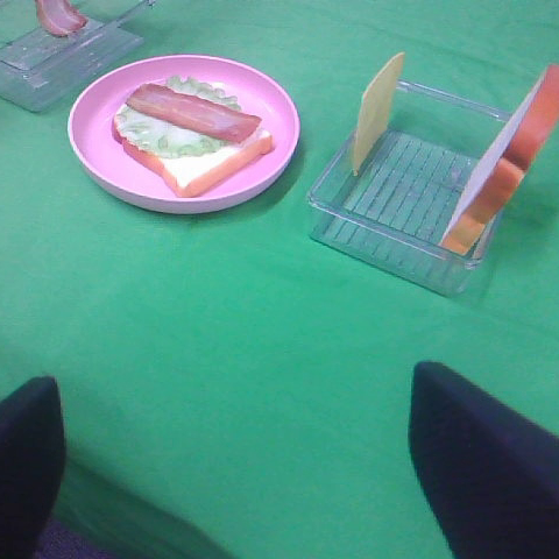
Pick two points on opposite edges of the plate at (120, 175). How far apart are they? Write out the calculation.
Actual size ≈ 20.0 cm
Edges: (69, 133), (298, 133)
Apparent size = 298 - 69 = 229 px
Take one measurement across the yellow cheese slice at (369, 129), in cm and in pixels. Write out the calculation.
Actual size ≈ 9.6 cm
Edges: (358, 172), (388, 61)
Apparent size = √((388 - 358)² + (172 - 61)²) = 115 px
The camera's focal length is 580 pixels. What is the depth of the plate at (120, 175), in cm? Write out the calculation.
Depth = focal length × actual size / apparent size = 580 × 20.0 / 229 = 50.7 cm
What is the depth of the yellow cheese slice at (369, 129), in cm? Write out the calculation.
Depth = focal length × actual size / apparent size = 580 × 9.6 / 115 = 48.4 cm
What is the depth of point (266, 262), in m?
0.453
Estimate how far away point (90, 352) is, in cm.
39.8
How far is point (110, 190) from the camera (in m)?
0.479
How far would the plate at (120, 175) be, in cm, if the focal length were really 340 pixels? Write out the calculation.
Depth = focal length × actual size / apparent size = 340 × 20.0 / 229 = 29.7 cm
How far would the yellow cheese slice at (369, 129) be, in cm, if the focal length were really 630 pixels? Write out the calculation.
Depth = focal length × actual size / apparent size = 630 × 9.6 / 115 = 52.6 cm
